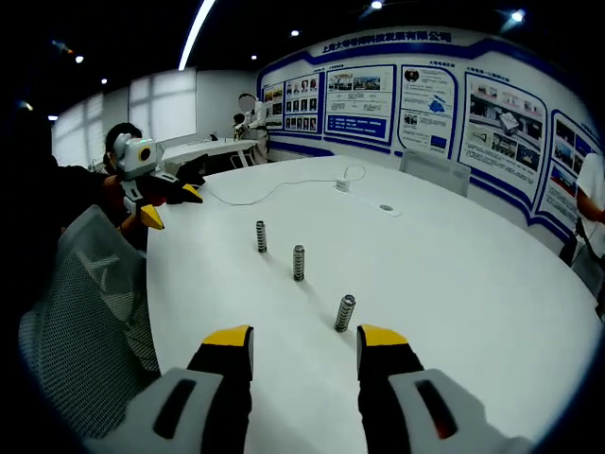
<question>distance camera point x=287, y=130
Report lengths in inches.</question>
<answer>139.4</answer>
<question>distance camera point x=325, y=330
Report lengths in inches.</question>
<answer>8.7</answer>
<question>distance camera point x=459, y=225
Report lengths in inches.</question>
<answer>18.8</answer>
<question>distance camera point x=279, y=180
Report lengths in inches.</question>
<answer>28.5</answer>
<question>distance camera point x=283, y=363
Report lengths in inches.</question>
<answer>7.1</answer>
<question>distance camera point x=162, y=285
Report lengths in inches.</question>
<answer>10.2</answer>
